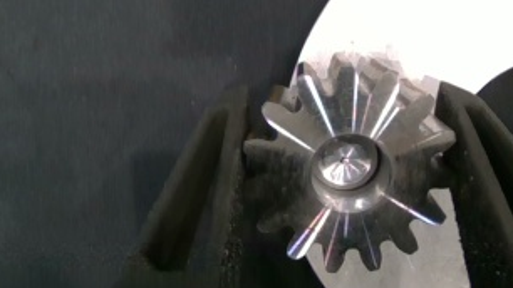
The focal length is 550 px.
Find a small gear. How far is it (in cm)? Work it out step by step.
Position in the image: (344, 174)
Edges: (246, 151), (442, 177)
Span in the image = √((442 - 246)² + (177 - 151)²) = 198 px
Physical span ≈ 3.9 cm
Distance = focal length · physical span / span in the image = 550 · 3.9 / 198 = 10.8 cm
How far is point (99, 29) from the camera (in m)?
0.148
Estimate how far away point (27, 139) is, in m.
0.157
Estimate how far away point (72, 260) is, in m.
0.165
